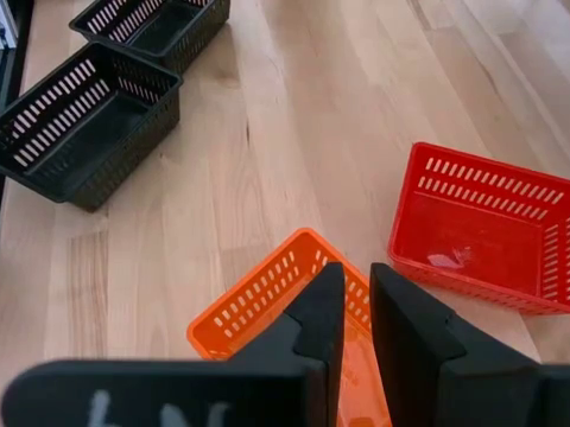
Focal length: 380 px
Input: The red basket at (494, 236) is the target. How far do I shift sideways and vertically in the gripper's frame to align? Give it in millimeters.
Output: right 148; down 88
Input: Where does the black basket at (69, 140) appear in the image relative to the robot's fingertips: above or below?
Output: above
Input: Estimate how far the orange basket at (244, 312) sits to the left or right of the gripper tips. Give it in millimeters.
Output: left 68
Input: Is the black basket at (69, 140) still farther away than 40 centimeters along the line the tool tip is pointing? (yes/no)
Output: no
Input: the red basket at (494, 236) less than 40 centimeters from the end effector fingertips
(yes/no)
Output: yes
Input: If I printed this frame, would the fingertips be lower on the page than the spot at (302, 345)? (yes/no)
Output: no
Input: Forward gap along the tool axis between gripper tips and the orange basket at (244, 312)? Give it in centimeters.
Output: 14.4
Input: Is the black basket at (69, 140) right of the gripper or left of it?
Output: left
